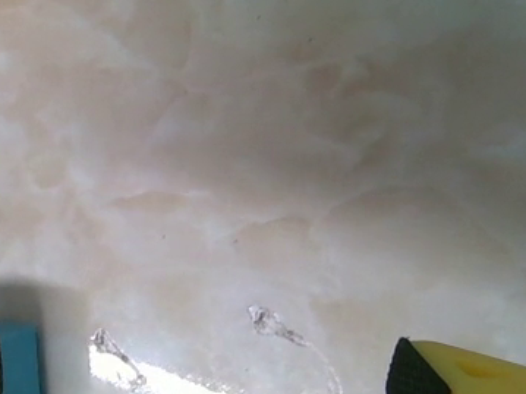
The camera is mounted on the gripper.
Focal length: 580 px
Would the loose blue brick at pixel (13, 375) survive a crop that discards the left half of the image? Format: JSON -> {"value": "no"}
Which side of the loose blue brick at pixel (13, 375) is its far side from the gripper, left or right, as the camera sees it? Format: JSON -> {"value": "left"}
